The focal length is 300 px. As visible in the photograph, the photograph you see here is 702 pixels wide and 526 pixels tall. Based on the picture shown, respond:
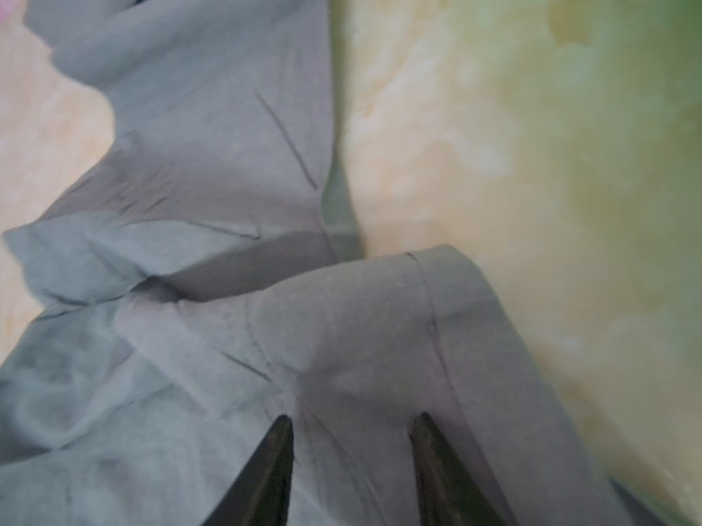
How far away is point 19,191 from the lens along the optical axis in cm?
23.2

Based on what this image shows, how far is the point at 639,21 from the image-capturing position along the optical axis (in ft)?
0.325

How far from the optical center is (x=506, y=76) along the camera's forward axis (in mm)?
112

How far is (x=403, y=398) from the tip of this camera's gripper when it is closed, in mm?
24

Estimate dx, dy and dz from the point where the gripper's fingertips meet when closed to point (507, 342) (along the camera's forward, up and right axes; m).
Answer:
(0.006, 0.025, 0.055)

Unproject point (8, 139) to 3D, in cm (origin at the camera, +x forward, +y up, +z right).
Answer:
(24.1, 9.5, -28.0)

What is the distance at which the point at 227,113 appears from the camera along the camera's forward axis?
0.146 meters

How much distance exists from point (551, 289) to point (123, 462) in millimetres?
219

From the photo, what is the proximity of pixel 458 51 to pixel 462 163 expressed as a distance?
43 millimetres

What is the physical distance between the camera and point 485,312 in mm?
104

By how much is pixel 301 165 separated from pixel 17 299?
259mm

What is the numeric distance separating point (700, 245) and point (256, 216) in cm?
15.4

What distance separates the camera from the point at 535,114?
0.356 feet

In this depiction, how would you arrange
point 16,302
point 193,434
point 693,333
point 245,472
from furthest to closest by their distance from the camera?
point 16,302 → point 193,434 → point 693,333 → point 245,472

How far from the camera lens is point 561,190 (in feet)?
0.343

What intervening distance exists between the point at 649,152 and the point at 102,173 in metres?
0.240

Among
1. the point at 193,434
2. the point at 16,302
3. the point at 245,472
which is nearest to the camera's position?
the point at 245,472

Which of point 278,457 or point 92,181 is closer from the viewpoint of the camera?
point 278,457

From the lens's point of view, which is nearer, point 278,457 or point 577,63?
point 278,457

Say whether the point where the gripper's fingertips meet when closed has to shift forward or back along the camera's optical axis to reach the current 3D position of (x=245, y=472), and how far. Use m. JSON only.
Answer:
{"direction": "back", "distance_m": 0.024}

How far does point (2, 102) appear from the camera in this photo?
0.247 m

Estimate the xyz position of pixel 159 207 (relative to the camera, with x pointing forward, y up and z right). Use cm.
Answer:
(13.4, 2.4, -8.7)

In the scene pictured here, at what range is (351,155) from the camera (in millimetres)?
131

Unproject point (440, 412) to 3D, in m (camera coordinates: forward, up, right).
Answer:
(0.101, -0.048, 0.031)

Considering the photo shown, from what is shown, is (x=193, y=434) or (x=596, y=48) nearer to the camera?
(x=596, y=48)

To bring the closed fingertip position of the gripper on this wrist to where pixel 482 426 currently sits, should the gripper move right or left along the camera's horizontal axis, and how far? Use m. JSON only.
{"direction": "right", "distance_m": 0.044}

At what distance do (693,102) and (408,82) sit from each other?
0.304 ft
